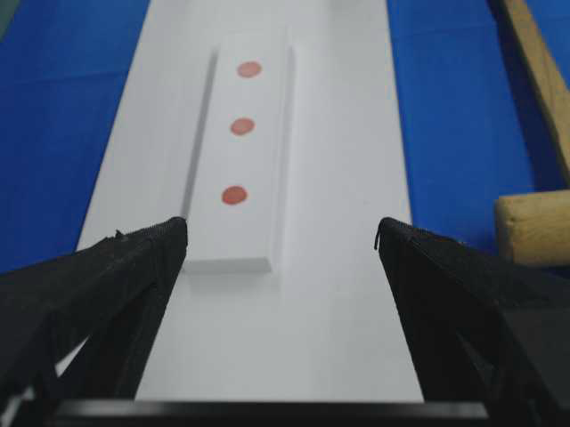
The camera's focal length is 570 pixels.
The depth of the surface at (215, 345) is 13.3 in.
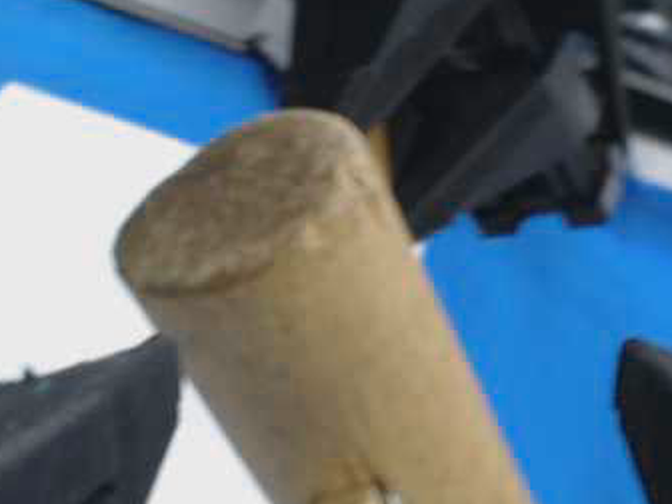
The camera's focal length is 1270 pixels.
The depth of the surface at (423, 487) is 7.9 in.
